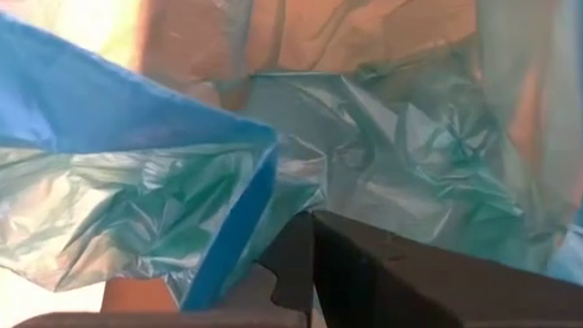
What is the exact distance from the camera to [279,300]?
6.1cm

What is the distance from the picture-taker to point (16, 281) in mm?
359

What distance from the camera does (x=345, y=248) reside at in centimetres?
8.2

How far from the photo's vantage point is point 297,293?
64 millimetres

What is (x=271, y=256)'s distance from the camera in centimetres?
7.7
